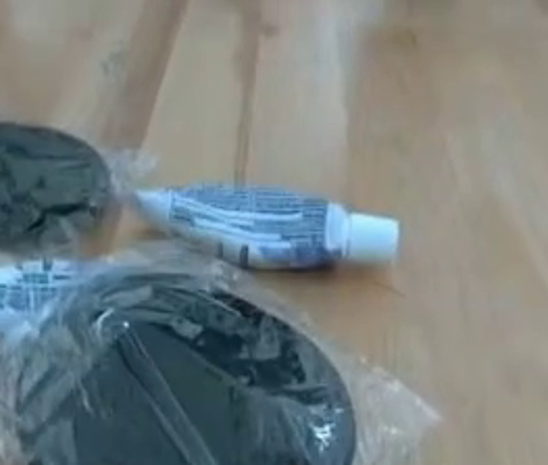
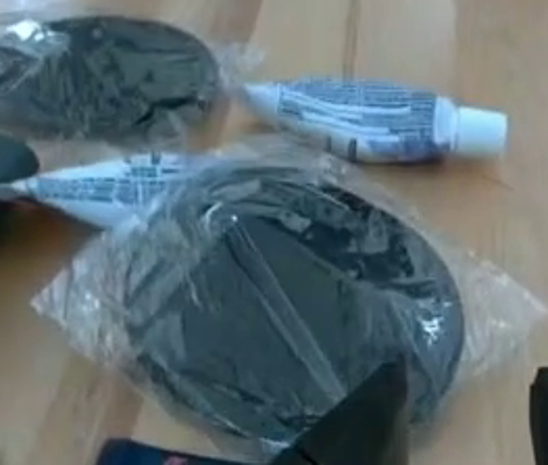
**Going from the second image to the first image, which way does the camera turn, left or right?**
right

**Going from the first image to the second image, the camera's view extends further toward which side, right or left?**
left

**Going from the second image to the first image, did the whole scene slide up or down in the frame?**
down

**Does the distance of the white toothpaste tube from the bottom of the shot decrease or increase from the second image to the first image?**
decrease

